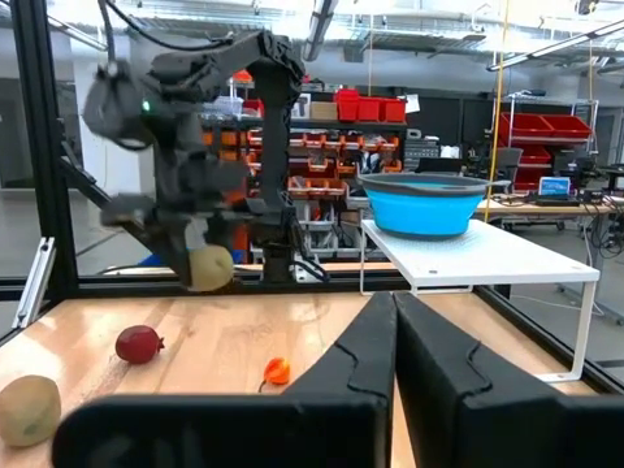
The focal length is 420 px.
camera distance: the spot at pixel column 273, row 81 less than the spot at pixel column 17, row 160?
Answer:
Yep
When you look at this picture and think about how far things are from the camera, which would you say is nearer, the spot at pixel column 549, row 78 or the spot at pixel column 207, row 165?
Answer:
spot at pixel column 207, row 165
For this image, is the spot at pixel column 419, row 391 less than 60 millimetres away from the camera?
Answer:
Nope
Would you say the spot at pixel column 48, row 31 is behind the spot at pixel column 294, row 25, depth-wise, from the camera's view?
Answer:
Nope
Distance between the spot at pixel column 294, row 25 and the spot at pixel column 207, row 165 please
In millimetres, please. Leave out the unit.
Answer:
4826
Find the distance between the spot at pixel column 48, row 31 and the spot at pixel column 549, row 78. In millimetres, please. Leave out the unit.
Answer:
5513
